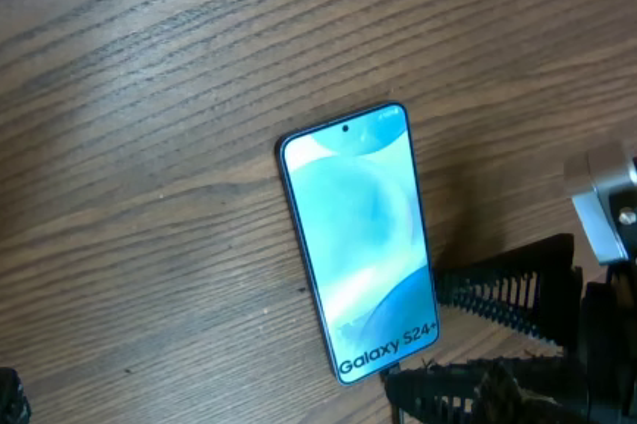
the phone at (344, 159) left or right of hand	right
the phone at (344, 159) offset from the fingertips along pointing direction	0.169 metres
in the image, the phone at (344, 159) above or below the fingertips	above
